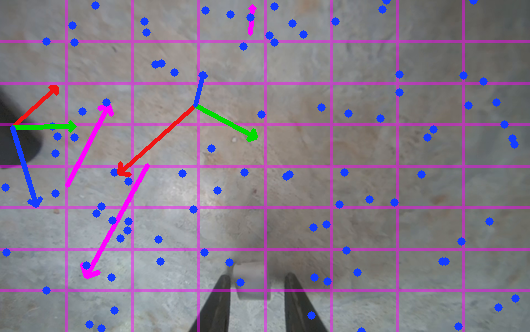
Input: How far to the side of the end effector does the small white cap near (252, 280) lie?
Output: left: 0.3 centimeters
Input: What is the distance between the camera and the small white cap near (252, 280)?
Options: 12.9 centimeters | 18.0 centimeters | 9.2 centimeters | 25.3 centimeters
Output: 9.2 centimeters
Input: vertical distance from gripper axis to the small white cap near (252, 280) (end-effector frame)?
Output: up: 0.4 centimeters
